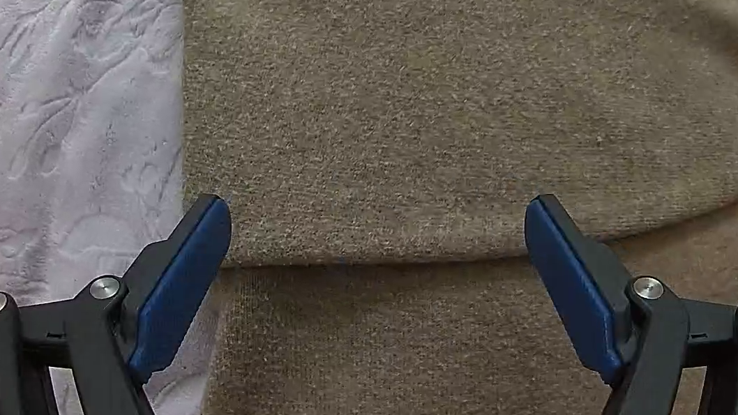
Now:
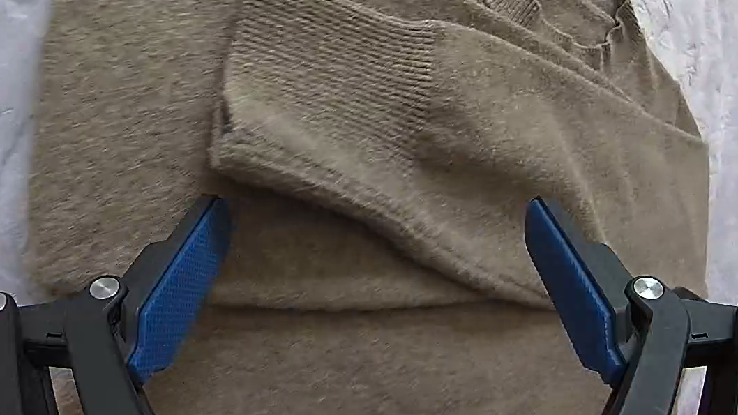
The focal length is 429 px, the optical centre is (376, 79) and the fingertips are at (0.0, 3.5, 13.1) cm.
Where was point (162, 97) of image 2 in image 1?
[285, 97]
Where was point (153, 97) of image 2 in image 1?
[277, 98]
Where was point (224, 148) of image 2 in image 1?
[344, 127]
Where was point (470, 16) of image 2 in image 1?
out of view
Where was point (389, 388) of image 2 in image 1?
[539, 341]
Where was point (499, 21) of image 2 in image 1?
out of view
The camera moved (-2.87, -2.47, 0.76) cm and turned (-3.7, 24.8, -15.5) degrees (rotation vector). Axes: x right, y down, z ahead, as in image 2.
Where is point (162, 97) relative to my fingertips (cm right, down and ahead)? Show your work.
Same point in image 1: (285, 97)
Lens distortion: too large to triangulate
Estimated depth ≈ 11.7 cm
Right of the camera ≈ -6.4 cm
Down from the camera ≈ 0.6 cm
Offset = (right, down, depth) − fingertips = (-6.4, 0.6, 11.7) − (0.0, 3.5, 13.1) = (-6.4, -2.9, -1.4) cm
Is that point where the fingertips would close? no
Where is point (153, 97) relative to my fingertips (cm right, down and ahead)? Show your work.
Same point in image 1: (277, 98)
Lens distortion: too large to triangulate
Estimated depth ≈ 11.5 cm
Right of the camera ≈ -6.6 cm
Down from the camera ≈ 0.6 cm
Offset = (right, down, depth) − fingertips = (-6.6, 0.6, 11.5) − (0.0, 3.5, 13.1) = (-6.6, -2.9, -1.6) cm
Is that point where the fingertips would close? no
